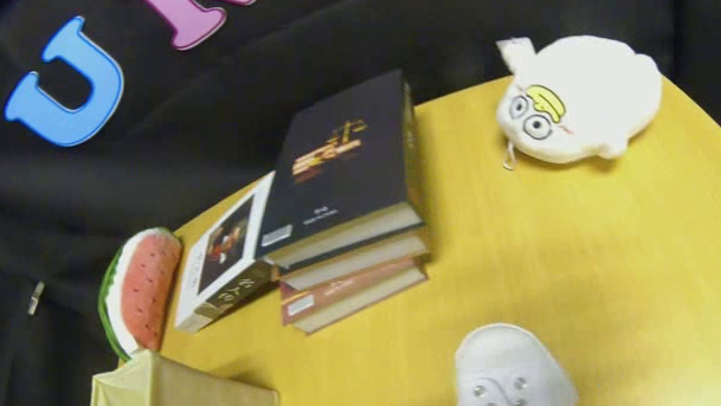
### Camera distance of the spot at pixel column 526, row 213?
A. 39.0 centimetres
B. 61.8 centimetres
A

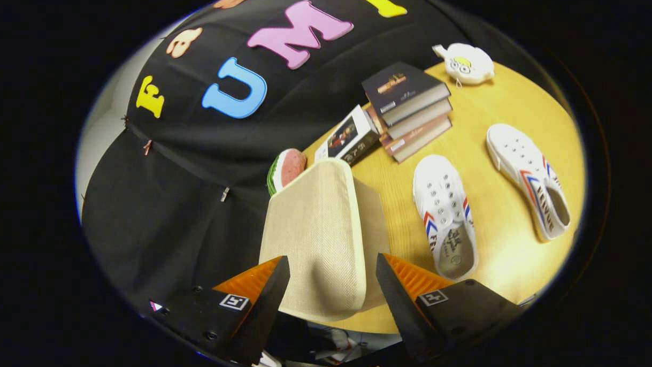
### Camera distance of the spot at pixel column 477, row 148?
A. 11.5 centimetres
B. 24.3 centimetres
B

